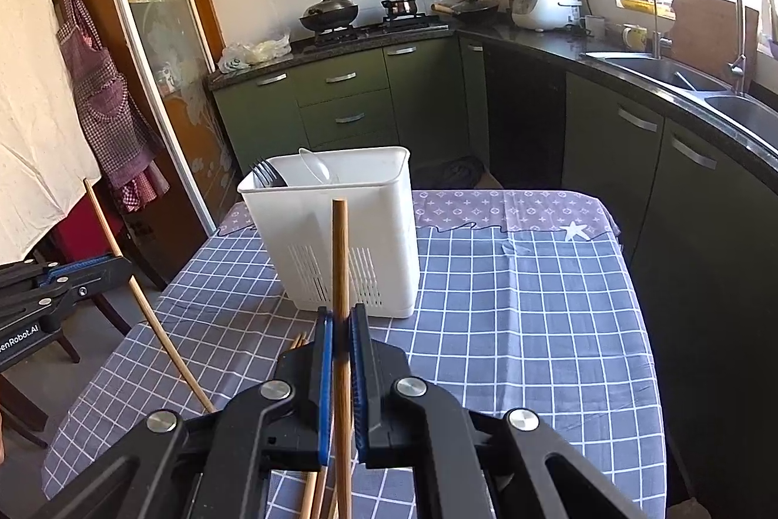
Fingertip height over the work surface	18.2 cm
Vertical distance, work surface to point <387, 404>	20.6 cm
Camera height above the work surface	28.5 cm
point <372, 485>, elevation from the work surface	0.0 cm
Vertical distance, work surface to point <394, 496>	0.0 cm
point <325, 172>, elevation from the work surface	14.6 cm
